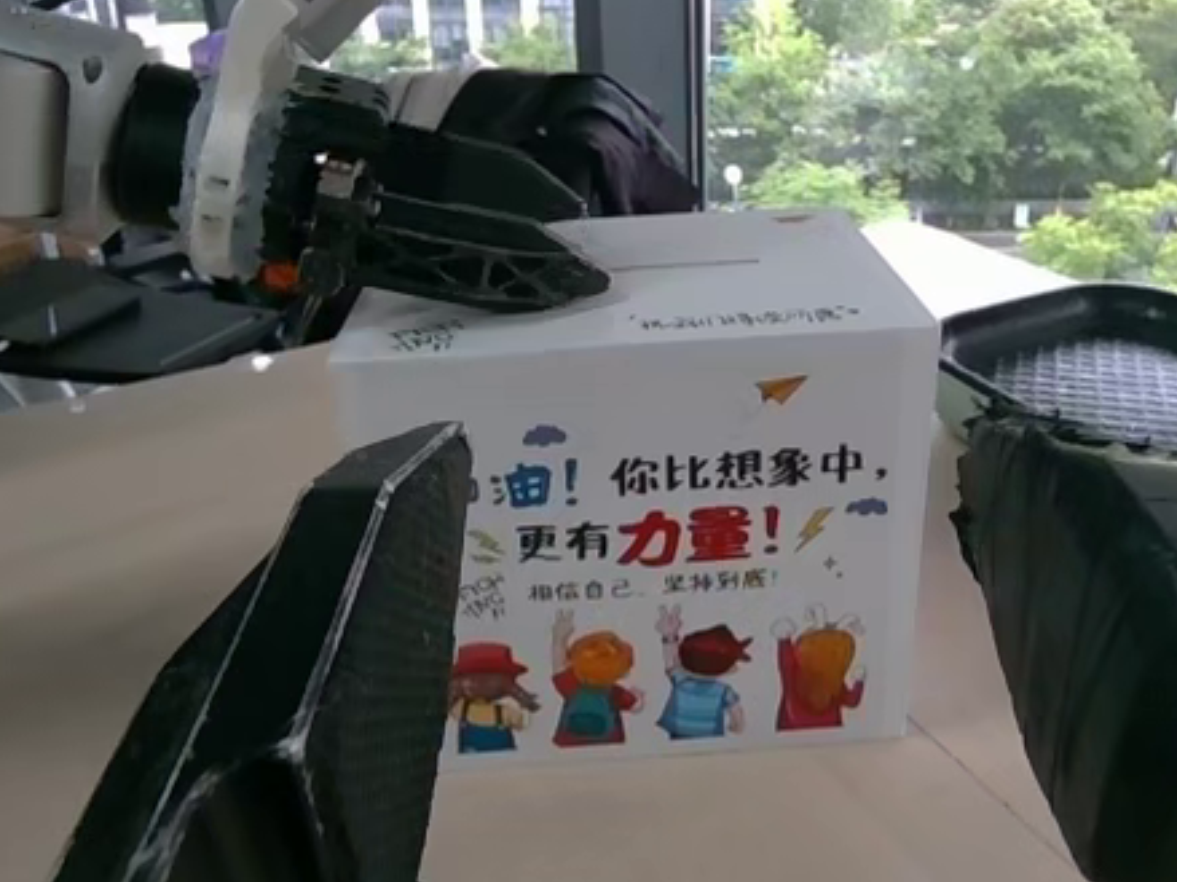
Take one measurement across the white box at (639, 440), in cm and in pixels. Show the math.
Physical size: about 16.7 cm
Edge pixels: (626, 222), (659, 751)
Apparent size = sqrt((659 - 626)^2 + (751 - 222)^2) = 530 px
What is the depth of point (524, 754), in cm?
31.6
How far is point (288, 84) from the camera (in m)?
0.27
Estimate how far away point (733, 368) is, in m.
0.27
